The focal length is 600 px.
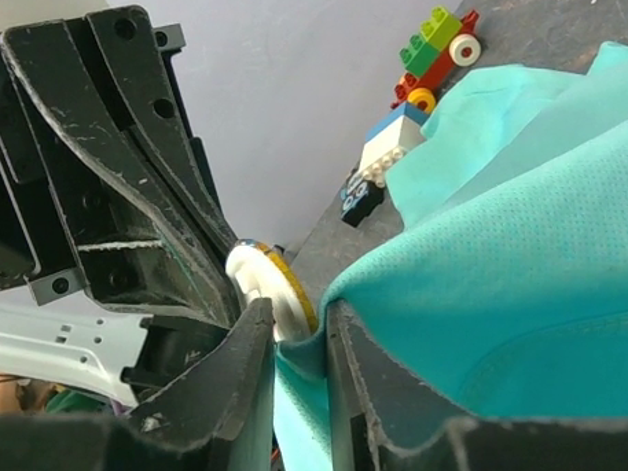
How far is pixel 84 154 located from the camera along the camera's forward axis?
0.611ft

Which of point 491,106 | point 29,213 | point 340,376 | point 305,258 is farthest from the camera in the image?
point 305,258

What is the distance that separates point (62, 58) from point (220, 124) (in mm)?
542

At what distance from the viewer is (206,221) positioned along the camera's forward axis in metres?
0.177

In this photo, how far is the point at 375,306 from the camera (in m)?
0.145

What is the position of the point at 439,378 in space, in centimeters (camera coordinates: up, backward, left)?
(-3.9, -16.2, -3.4)

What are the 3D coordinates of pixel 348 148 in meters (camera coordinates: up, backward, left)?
(0.112, -0.771, -0.044)

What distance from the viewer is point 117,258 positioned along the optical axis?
0.708ft

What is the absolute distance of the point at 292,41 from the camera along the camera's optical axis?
70.8 centimetres

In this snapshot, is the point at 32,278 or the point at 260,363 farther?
the point at 32,278

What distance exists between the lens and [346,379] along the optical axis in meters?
0.094

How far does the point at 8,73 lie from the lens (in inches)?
7.82

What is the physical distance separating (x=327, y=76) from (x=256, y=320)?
644 mm

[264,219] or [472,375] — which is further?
[264,219]

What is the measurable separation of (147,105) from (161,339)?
0.309 m

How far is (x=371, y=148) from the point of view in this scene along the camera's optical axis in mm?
597

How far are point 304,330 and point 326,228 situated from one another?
550 mm

